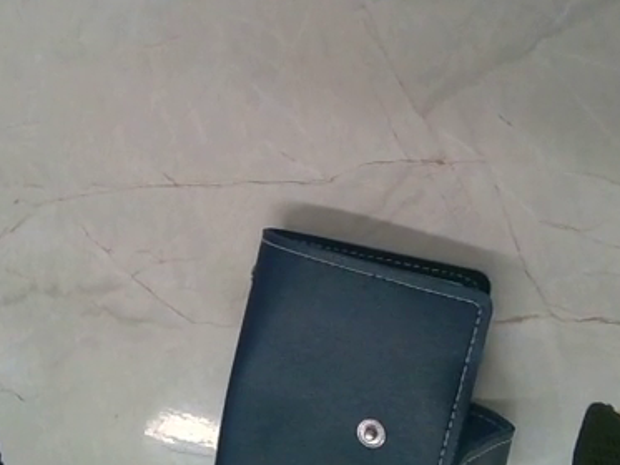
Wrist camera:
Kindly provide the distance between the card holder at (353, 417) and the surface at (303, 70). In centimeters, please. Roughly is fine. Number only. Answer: 12
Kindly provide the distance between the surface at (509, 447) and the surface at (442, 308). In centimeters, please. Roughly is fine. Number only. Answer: 5
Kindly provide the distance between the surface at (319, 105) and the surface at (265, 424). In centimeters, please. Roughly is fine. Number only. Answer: 11
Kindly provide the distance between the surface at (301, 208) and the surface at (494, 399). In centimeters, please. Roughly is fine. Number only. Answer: 9
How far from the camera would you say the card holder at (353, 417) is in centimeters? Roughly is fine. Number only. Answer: 21
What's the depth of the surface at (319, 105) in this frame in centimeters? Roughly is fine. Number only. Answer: 22
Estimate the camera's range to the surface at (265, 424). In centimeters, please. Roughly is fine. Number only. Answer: 22
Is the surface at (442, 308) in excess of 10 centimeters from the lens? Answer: Yes
